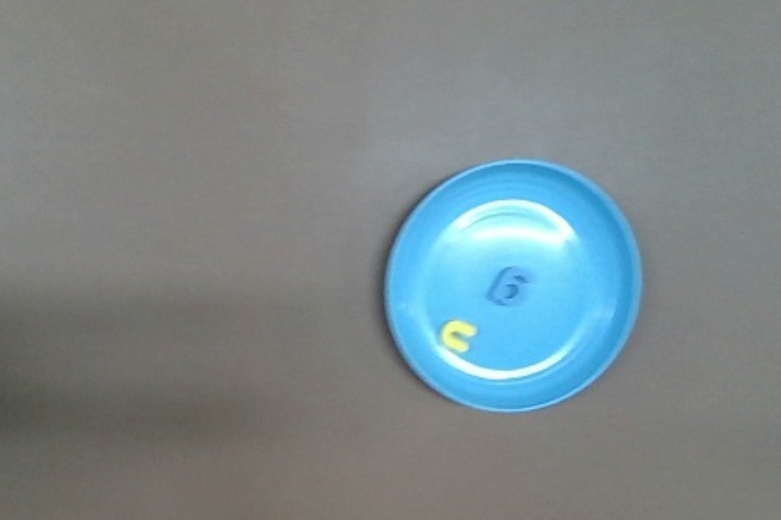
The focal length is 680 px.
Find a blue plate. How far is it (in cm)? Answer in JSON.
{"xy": [513, 271], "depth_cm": 54.2}
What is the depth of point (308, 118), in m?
0.53
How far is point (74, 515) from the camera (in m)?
0.59
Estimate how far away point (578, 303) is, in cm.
54.7
